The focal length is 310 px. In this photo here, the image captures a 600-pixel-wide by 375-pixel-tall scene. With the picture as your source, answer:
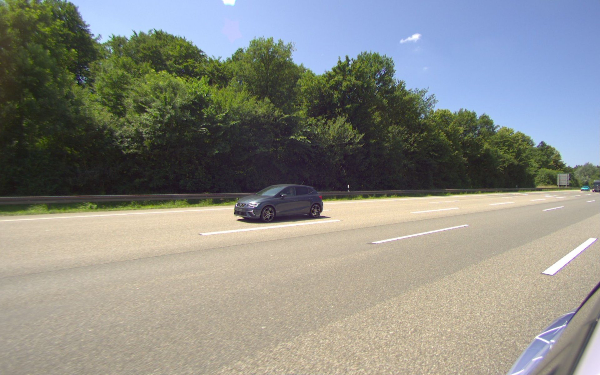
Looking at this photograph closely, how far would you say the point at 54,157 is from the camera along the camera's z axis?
752 inches

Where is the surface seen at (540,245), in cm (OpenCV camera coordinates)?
(613, 148, 776)

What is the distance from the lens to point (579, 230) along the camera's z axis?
10.5m

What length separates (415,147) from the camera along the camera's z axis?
45.1 m

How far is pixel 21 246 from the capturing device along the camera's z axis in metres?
7.16

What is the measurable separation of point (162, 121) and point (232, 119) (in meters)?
5.48

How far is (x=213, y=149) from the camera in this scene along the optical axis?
2366 cm

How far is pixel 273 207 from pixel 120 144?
14596 mm

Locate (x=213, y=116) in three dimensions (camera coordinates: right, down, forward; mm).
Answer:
(-6243, -4914, 23622)

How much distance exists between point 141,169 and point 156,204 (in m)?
2.89

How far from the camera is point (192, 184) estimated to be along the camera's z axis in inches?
942

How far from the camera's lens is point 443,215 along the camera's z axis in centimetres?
1477

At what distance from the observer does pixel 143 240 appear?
793 cm

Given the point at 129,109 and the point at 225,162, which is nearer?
the point at 129,109

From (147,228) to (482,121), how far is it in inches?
2667

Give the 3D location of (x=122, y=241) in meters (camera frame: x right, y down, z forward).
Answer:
(-4.32, 1.38, 7.72)

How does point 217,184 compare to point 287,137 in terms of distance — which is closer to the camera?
point 217,184

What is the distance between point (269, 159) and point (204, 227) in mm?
19094

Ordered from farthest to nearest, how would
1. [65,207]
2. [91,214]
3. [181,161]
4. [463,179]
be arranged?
1. [463,179]
2. [181,161]
3. [65,207]
4. [91,214]

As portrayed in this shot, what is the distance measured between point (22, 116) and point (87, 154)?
13.1 ft

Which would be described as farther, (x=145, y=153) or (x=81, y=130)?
(x=145, y=153)

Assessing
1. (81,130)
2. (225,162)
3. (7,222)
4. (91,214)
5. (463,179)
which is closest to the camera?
(7,222)

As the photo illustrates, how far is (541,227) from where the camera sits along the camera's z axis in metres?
11.3
